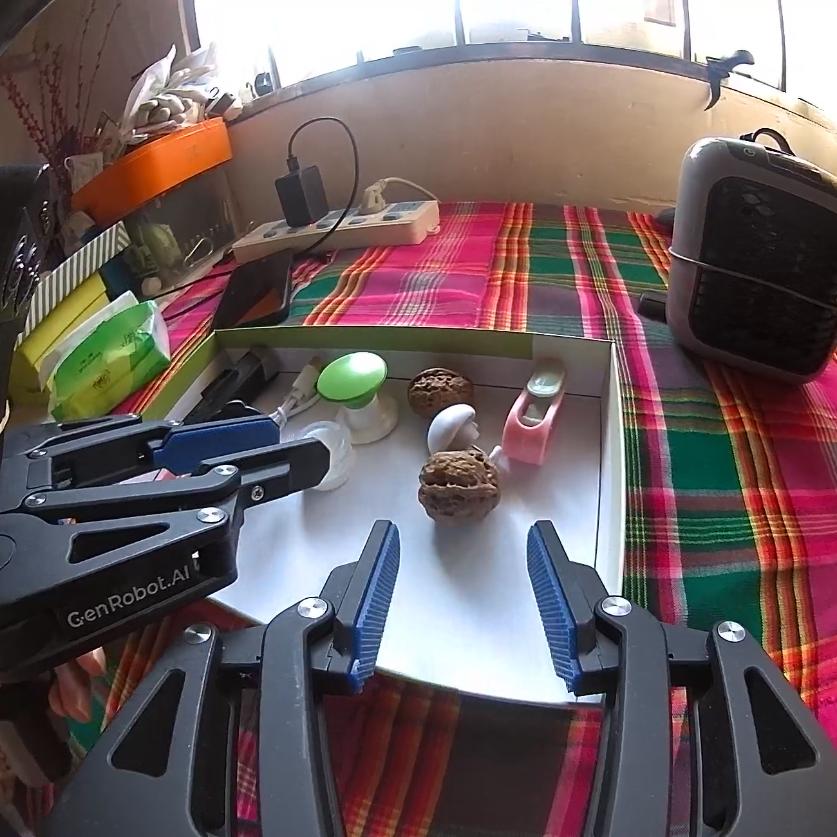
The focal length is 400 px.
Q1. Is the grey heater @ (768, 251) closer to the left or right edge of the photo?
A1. right

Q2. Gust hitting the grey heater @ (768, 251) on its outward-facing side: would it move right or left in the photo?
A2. left

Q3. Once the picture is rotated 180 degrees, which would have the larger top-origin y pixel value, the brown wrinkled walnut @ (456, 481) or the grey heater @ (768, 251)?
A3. the grey heater

